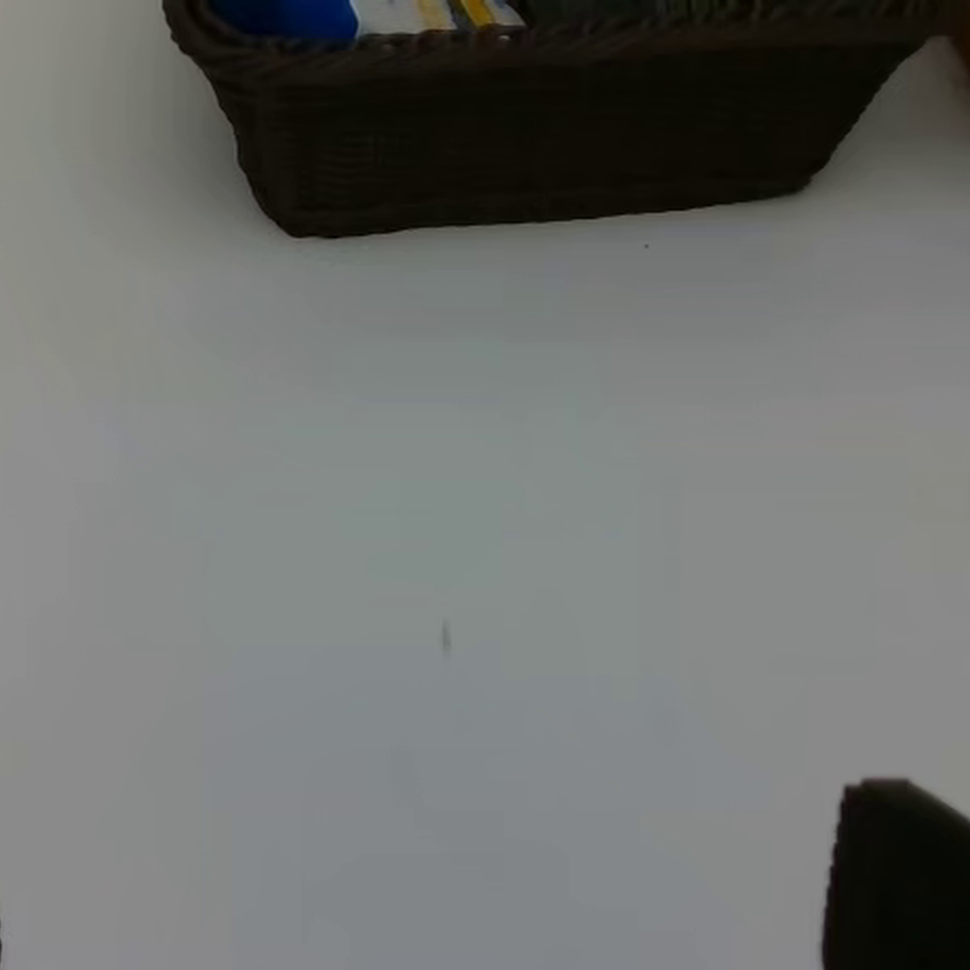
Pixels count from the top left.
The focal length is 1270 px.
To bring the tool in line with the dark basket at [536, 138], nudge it right.
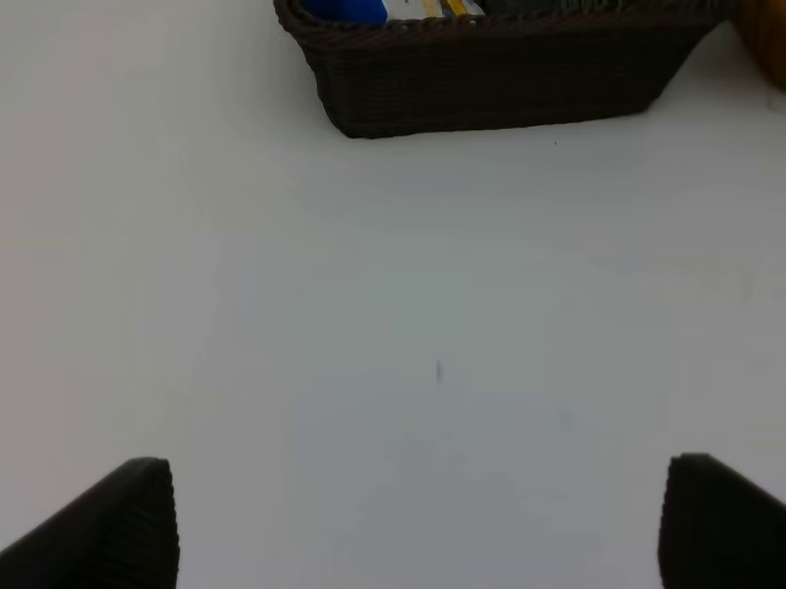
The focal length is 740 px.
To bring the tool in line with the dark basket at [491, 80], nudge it right.
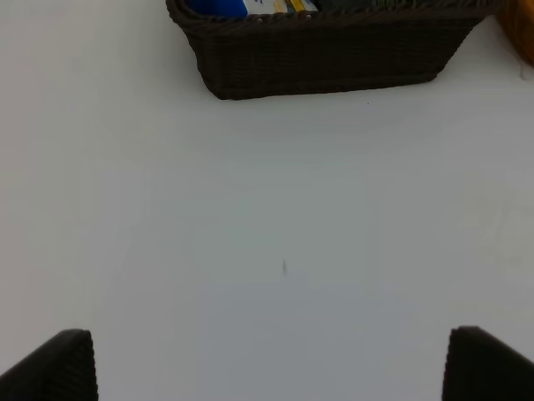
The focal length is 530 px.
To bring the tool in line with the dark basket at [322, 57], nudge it right.
